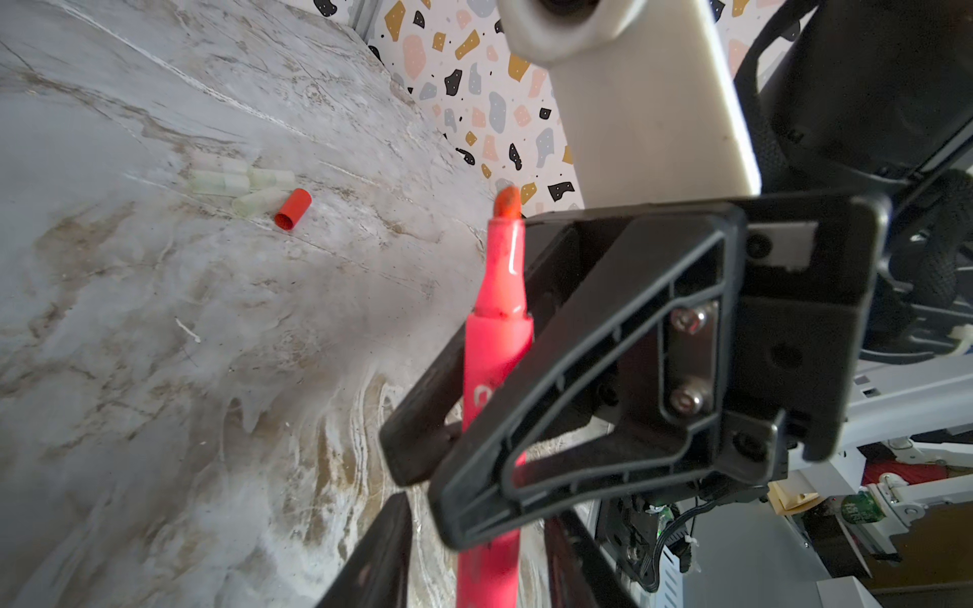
**Question:** Does hugging the right side of the frame give less or more clearance from the red cap located at <299, 201> than hugging the left side?
**Answer:** More

**Question:** If a gradient fades the image to black at its bottom edge, which of the red cap located at <299, 201> or the pink highlighter located at <498, 324> would be dimmed more?
**Answer:** The pink highlighter

**Question:** If the photo were cut vertically halfway between the pink highlighter located at <498, 324> and the red cap located at <299, 201>, would the red cap located at <299, 201> be on the left or right piece?
**Answer:** Left

**Question:** Would `dist(the pink highlighter located at <498, 324>) < dist(the red cap located at <299, 201>)` evaluate to true, with dist measured from the camera?
**Answer:** Yes

**Question:** If the image is revealed gradually from the bottom up, which of the pink highlighter located at <498, 324> or the red cap located at <299, 201> appears last?
**Answer:** The red cap

